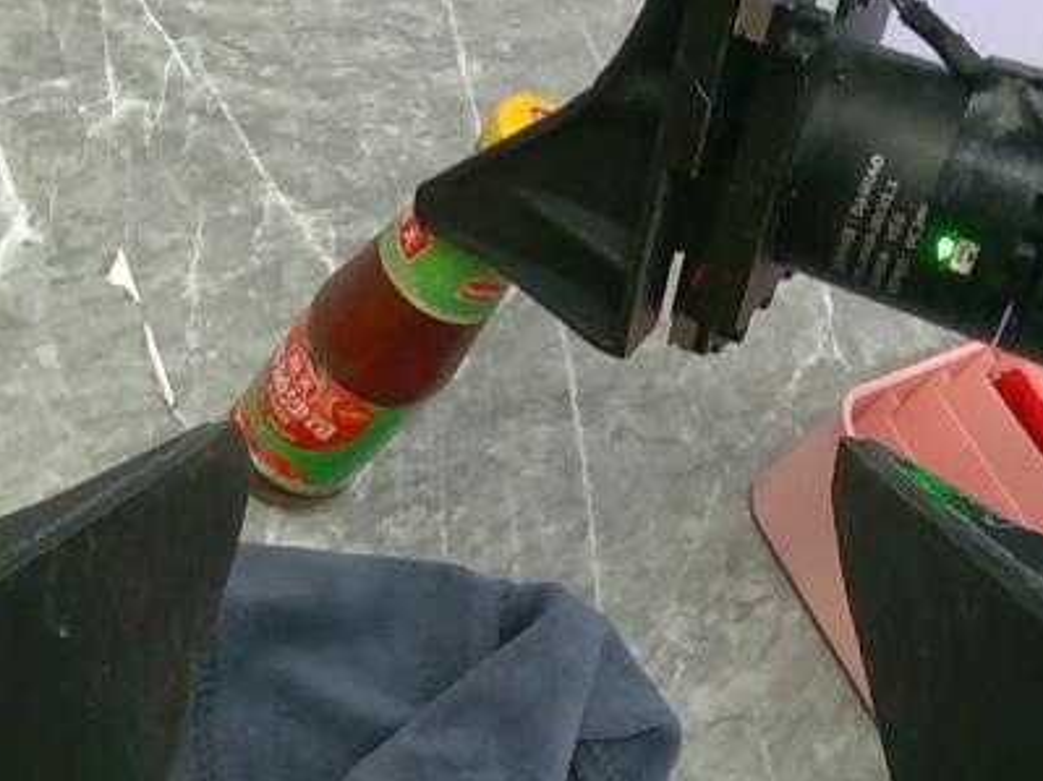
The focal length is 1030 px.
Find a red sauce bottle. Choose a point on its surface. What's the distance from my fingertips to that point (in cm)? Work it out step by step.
Where the fingertips would meet: at (538, 454), depth ≈ 14.9 cm
Red sauce bottle: at (388, 327), depth ≈ 31.3 cm
Ahead = object depth - fingertip depth = 31.3 - 14.9 = 16.4 cm
Right of the fingertips ≈ -5.2 cm
Down from the fingertips ≈ -1.9 cm
Straight-line distance = sqrt(ahead^2 + right^2 + down^2) = sqrt(16.4^2 + (-5.2)^2 + (-1.9)^2) = 17.3 cm
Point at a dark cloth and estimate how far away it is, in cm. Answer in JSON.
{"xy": [430, 758], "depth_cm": 33.5}
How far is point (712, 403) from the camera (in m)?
0.558
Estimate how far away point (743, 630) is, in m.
0.480
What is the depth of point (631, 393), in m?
0.529
